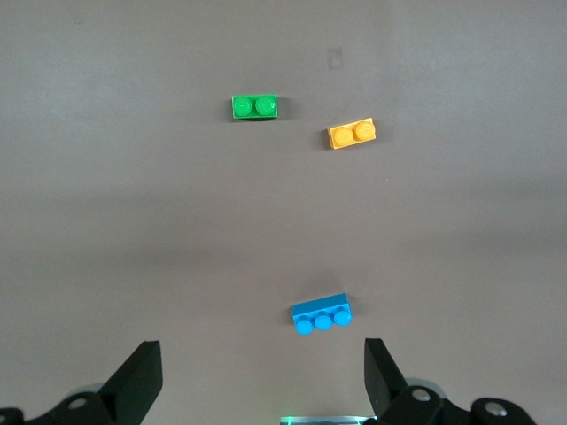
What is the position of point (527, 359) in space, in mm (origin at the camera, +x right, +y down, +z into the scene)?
(442, 263, 623)

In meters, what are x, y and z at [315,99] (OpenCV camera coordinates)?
(0.044, -0.176, 0.516)

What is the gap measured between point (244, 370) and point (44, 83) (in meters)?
0.57

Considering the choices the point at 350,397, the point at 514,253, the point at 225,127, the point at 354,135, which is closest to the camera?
the point at 354,135

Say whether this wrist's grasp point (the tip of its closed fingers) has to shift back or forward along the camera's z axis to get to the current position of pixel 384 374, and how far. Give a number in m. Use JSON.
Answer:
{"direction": "back", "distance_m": 0.045}

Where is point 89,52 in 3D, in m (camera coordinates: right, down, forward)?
(-0.289, -0.240, 0.498)

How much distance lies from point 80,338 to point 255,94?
52.4 cm

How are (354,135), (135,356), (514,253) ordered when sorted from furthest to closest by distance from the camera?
(514,253)
(354,135)
(135,356)

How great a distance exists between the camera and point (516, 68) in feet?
1.66

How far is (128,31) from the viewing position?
491mm

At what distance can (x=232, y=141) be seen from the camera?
1.738 ft

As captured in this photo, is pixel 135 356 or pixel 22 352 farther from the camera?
pixel 22 352

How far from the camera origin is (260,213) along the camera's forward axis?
557mm

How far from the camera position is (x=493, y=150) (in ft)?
1.75

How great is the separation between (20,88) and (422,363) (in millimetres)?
803

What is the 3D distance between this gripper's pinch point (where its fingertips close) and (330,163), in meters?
0.41

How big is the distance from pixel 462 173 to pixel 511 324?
295 millimetres

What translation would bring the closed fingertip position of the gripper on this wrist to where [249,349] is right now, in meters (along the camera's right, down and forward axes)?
(-0.056, 0.177, 0.453)

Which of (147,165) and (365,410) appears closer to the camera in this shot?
(147,165)

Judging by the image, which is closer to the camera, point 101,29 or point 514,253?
point 101,29

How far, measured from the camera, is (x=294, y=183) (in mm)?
546

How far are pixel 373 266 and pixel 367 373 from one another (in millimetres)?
449

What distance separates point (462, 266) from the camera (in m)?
0.58

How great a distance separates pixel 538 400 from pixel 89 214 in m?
0.88

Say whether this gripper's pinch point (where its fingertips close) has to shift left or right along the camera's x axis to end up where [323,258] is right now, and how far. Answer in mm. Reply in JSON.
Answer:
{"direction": "right", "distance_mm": 73}

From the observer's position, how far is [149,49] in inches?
19.58

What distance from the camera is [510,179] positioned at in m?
0.55
